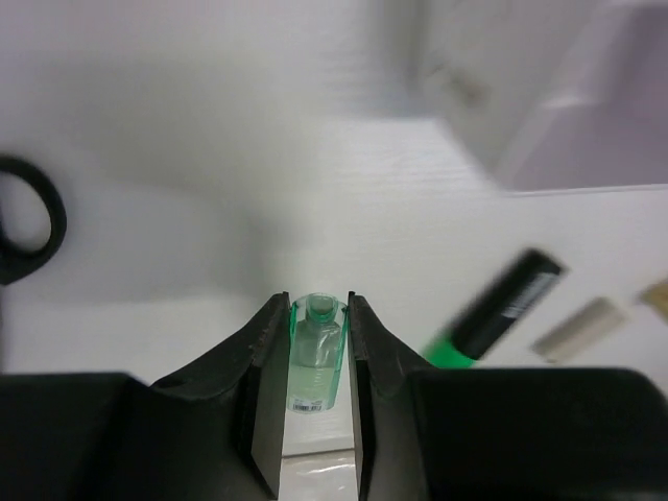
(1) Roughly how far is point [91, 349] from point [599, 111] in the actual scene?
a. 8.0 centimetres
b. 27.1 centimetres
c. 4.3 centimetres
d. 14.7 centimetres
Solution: b.
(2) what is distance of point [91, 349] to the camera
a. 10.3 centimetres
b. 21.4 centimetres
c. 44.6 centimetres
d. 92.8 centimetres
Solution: b.
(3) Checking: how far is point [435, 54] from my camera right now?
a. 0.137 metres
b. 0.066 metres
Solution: a.
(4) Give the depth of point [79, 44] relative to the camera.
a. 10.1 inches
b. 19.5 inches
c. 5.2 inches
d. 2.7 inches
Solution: c.
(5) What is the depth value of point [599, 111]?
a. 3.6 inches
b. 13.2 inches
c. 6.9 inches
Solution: c.
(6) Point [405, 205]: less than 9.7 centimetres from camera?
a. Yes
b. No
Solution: b.
